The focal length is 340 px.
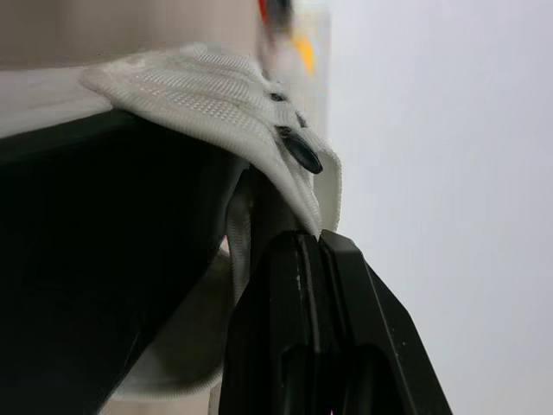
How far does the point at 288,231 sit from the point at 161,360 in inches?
2.27

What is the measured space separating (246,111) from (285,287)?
0.045m

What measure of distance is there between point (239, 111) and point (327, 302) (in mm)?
47

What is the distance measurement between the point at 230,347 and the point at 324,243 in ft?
0.106

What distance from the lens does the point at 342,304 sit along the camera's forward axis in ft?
0.206

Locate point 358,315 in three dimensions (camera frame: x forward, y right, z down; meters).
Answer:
(0.061, 0.014, 0.019)

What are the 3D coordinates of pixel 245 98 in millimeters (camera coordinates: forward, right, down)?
(92, -8, -29)

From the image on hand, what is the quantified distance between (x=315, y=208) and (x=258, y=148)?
0.022m

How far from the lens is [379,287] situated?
2.71 inches

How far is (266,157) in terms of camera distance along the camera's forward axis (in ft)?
0.238

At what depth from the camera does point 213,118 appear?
0.237 ft

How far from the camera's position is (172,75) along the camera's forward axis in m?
0.091

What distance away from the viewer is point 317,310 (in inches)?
2.43

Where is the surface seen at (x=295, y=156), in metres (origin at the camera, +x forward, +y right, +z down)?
(0.082, 0.004, -0.012)

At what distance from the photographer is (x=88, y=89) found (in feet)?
0.263

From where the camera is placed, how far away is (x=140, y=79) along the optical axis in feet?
0.276

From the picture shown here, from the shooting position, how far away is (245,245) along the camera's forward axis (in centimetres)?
9.1
